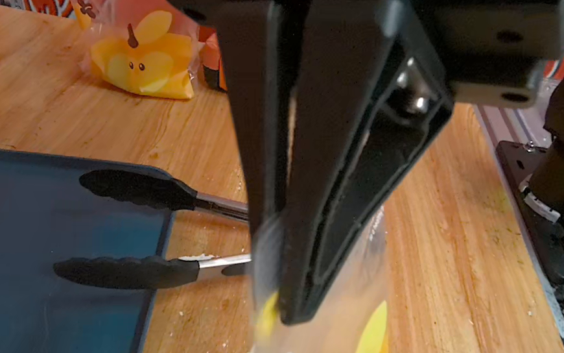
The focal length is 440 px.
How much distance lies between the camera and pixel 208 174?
43.2 centimetres

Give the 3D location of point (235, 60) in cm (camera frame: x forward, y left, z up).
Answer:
(12.5, 1.4, 3.1)

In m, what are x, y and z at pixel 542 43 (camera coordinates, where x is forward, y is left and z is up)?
(0.110, -0.063, 0.030)

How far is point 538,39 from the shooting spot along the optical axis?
10.9 centimetres

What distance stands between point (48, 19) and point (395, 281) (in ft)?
1.98

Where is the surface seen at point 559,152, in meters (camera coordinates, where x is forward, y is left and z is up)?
(0.423, -0.260, 0.020)

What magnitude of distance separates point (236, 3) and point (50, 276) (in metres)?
0.28

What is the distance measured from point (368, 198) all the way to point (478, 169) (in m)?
0.41

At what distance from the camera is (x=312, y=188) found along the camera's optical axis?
112mm

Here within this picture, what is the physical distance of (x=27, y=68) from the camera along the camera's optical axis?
21.00 inches

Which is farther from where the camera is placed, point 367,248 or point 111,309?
point 111,309

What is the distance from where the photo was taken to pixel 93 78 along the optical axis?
0.54m

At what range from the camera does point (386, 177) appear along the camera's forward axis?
137 mm

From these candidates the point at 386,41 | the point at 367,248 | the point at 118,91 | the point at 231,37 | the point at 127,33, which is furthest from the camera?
the point at 118,91

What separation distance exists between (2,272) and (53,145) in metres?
0.16

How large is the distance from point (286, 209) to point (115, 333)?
0.23 metres

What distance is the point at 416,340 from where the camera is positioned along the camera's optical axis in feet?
1.06

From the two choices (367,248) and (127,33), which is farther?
(127,33)

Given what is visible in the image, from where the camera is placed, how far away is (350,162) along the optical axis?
111 mm

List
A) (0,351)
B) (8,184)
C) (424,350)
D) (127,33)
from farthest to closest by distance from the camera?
(127,33) → (8,184) → (424,350) → (0,351)

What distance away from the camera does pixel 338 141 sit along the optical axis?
0.353ft

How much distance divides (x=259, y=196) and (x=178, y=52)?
41.3 centimetres

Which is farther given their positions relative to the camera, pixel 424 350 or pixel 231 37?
pixel 424 350
